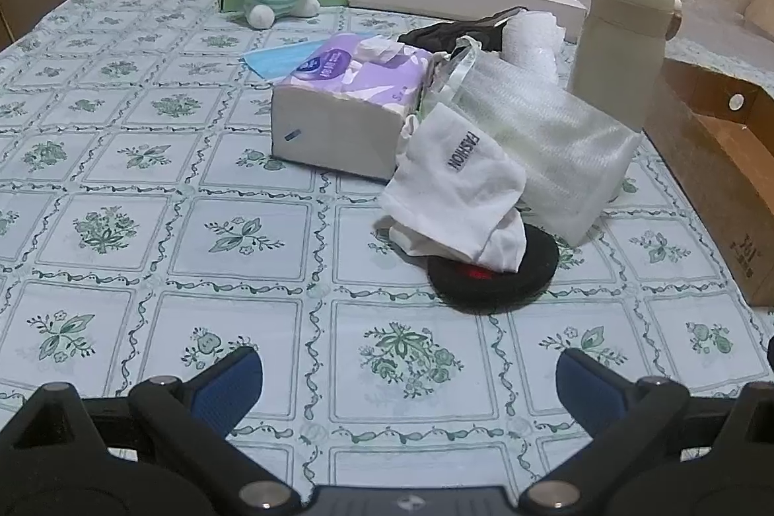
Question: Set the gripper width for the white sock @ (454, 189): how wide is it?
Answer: 9 cm

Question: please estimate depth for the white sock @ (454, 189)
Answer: 30 cm

